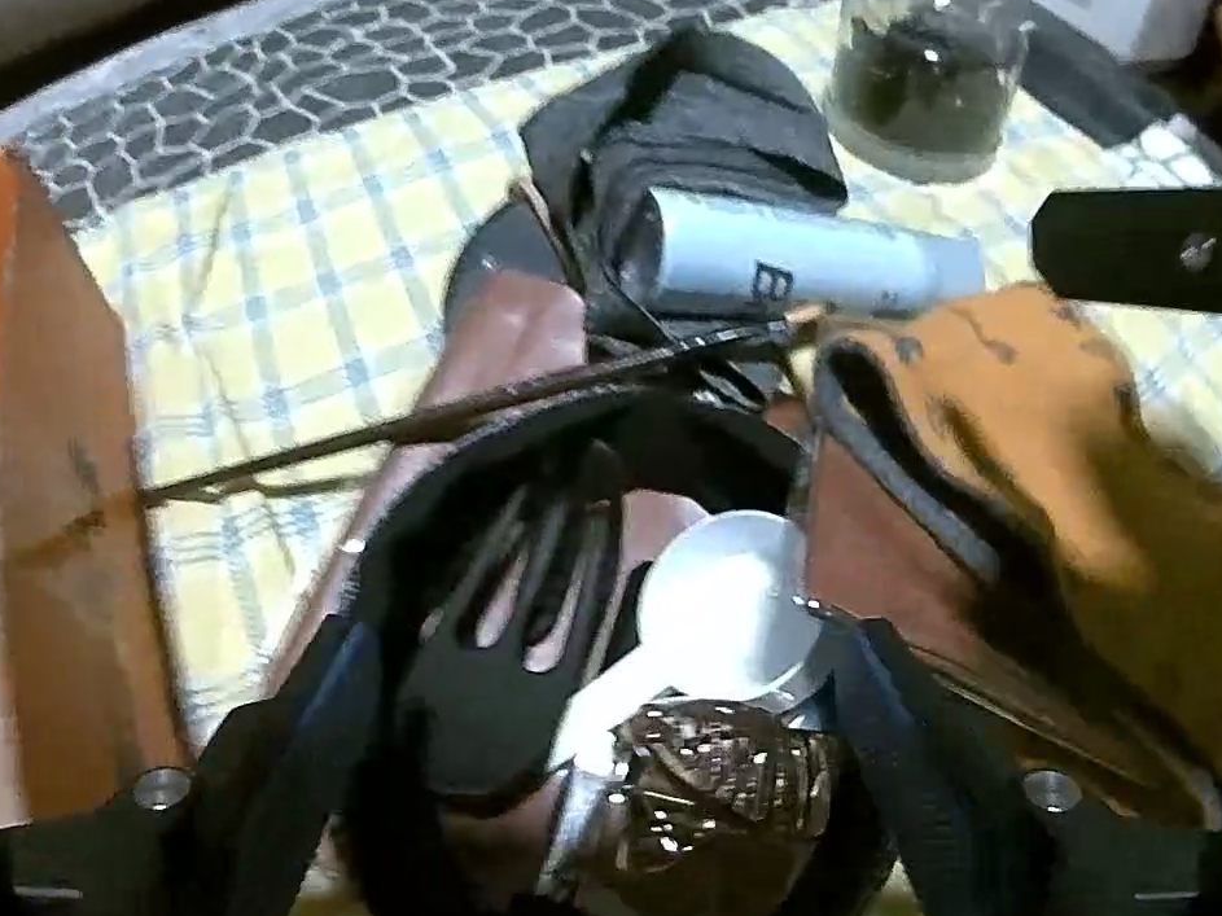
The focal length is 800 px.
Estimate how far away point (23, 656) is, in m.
0.108
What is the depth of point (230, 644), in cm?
19.8
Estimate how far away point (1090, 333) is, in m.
0.220
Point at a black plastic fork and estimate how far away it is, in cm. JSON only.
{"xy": [493, 710], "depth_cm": 16.4}
